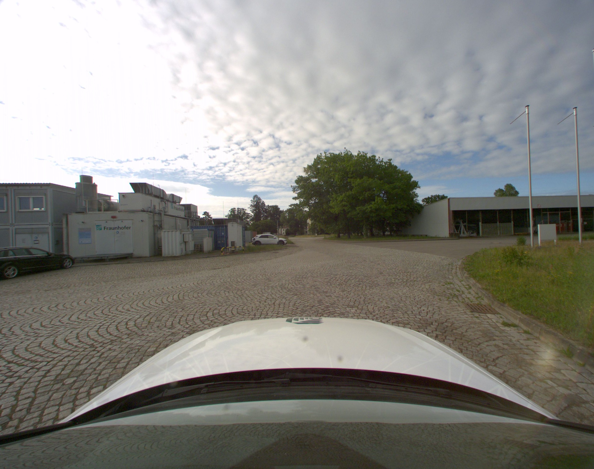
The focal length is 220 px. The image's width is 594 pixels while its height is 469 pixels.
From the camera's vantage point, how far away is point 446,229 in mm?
31944

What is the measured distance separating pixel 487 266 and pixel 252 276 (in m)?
8.36

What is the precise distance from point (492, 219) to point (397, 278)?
2191 inches

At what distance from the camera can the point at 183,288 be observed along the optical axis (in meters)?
6.45

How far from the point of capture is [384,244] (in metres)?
25.1

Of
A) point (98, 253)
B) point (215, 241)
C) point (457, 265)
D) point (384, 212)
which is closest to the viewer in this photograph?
point (457, 265)

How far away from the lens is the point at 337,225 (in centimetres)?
4121

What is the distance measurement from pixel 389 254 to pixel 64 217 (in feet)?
76.5

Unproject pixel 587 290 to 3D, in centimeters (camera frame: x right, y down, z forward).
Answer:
(465, 92, 360)

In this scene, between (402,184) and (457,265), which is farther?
(402,184)

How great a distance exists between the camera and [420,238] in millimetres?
30825

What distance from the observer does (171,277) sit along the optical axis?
30.1ft

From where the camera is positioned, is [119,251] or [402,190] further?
[402,190]

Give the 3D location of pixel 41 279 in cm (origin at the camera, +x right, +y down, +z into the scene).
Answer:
(-1179, 206, 1009)

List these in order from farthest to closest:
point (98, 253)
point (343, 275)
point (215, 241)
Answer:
point (215, 241), point (98, 253), point (343, 275)

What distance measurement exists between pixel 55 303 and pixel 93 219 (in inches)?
605

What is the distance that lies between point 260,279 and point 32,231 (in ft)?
66.6

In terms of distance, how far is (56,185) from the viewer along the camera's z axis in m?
16.8

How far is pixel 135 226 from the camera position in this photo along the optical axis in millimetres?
17198

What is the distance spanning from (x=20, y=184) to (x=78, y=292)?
55.9ft

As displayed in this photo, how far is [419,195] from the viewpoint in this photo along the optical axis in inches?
1725

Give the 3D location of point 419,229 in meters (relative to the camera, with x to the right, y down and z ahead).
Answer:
(20.18, -0.59, 37.91)

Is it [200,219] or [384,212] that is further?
[384,212]
